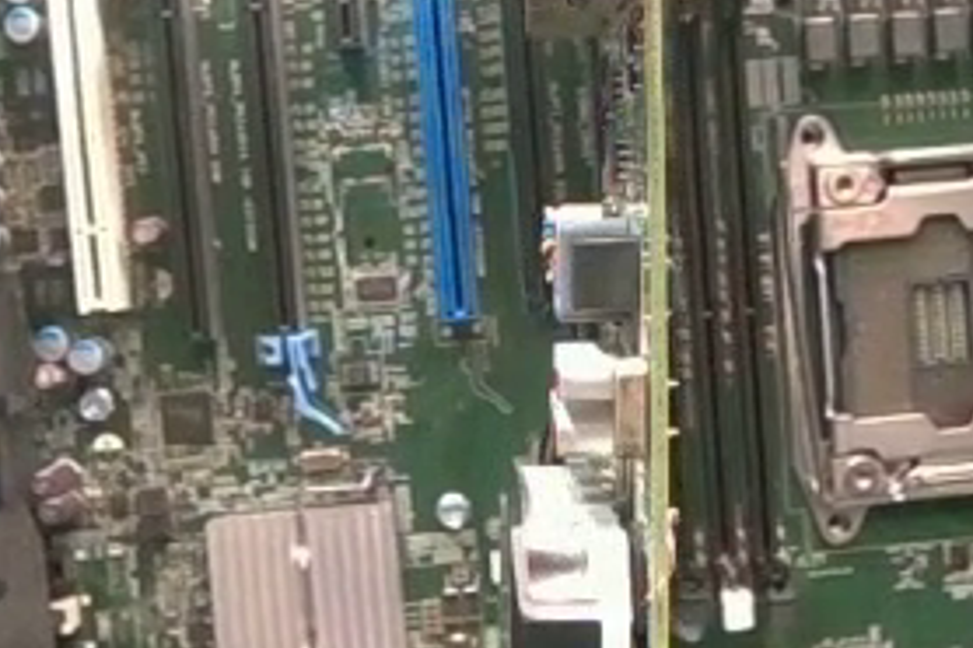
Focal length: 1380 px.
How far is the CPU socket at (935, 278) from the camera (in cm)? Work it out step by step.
Actual span ≈ 8.4 cm
Endpoints: (928, 148), (949, 494)
Span in pixels = √((949 - 928)² + (494 - 148)²) = 347 px
Distance = focal length × actual span / span in pixels = 1380 × 8.4 / 347 = 33.4 cm
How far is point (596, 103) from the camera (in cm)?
32.8
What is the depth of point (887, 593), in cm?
33.9
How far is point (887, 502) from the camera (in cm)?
33.3
